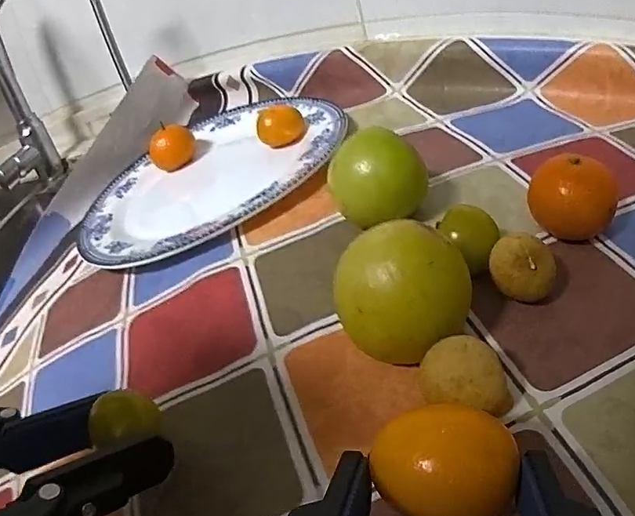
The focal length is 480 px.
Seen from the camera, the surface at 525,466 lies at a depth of 9.4 cm.
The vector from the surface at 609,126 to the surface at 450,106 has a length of 11.9 cm.
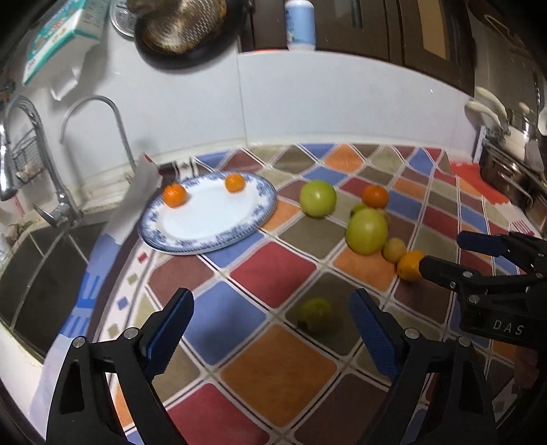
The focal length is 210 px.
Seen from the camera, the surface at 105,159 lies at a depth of 39.4 cm.
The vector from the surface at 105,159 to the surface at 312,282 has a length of 55.8 cm.
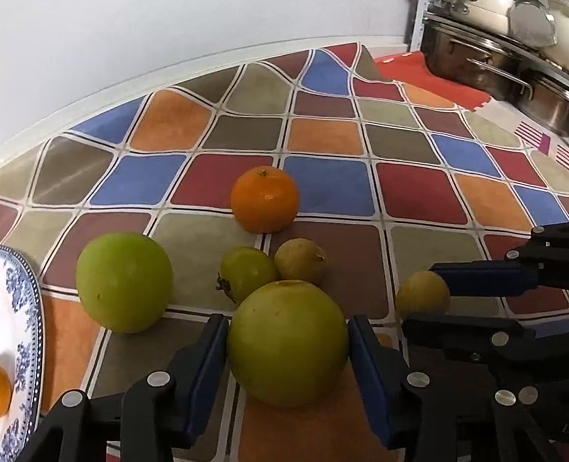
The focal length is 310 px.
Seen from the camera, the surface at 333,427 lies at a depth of 10.9 cm.
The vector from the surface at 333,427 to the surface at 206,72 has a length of 33.6 cm.
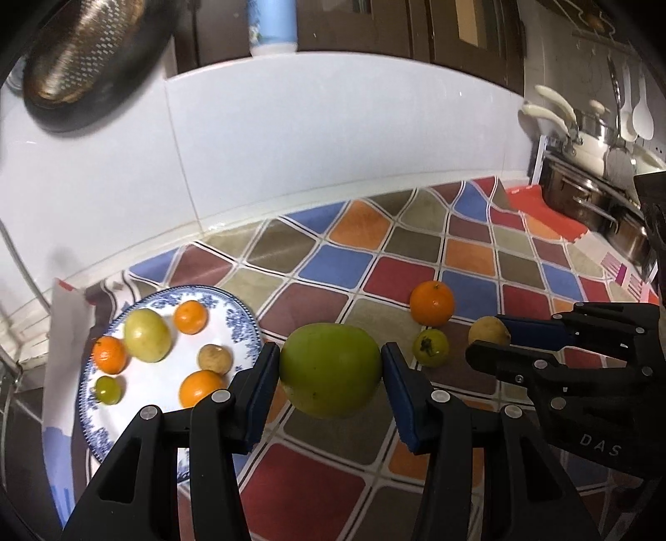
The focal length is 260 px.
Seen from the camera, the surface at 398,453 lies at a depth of 13.8 cm.
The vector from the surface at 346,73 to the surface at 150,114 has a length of 23.7 cm.
